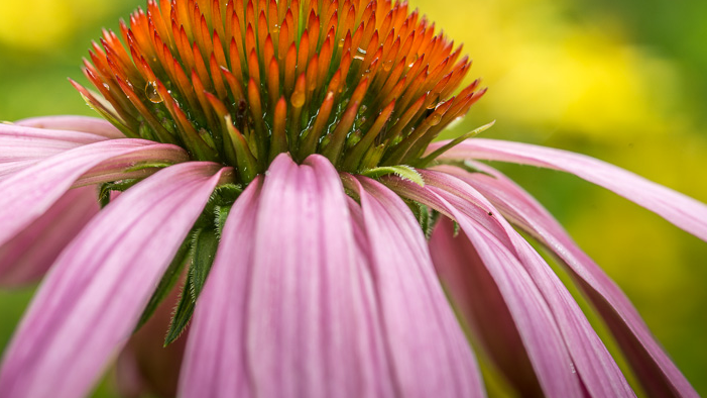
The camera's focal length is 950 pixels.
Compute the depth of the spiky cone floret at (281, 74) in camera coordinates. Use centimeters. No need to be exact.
roughly 8 cm
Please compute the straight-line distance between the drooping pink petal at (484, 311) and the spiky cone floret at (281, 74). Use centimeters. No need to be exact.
roughly 3 cm
